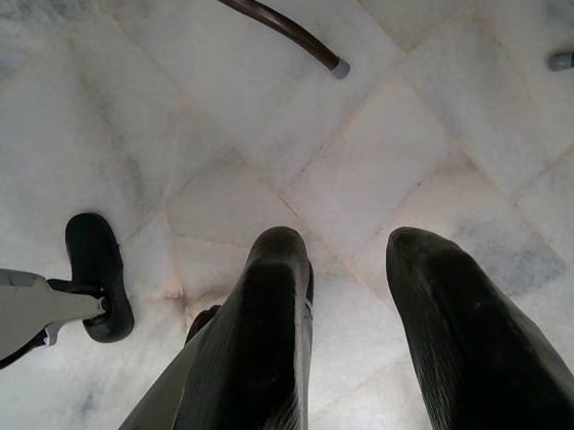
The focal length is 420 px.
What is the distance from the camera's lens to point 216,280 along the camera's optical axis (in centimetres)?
64.7

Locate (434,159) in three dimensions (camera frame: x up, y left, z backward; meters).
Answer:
(0.087, -0.232, -0.638)

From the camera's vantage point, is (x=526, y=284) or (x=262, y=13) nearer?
(x=262, y=13)

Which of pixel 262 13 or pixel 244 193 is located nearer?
pixel 262 13

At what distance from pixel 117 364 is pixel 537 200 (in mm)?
709

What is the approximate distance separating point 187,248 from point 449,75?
1.625 feet

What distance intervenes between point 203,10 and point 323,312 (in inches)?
19.96

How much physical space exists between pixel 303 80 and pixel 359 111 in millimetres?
100

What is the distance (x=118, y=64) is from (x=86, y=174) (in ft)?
0.584

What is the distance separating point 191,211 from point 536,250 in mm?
547

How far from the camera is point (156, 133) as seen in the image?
2.133ft

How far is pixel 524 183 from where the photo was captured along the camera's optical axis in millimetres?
635

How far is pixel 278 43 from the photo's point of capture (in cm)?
64.5

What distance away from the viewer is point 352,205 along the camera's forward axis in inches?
25.23

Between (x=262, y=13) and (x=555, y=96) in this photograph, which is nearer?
(x=262, y=13)

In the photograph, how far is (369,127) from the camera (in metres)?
0.641

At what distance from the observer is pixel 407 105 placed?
640 mm

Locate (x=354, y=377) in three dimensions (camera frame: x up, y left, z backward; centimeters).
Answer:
(-25.4, -10.6, -63.8)

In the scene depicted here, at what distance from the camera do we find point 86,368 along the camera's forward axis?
0.653m

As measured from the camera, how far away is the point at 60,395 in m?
0.655

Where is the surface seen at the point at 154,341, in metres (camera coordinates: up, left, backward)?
(-0.198, 0.206, -0.649)
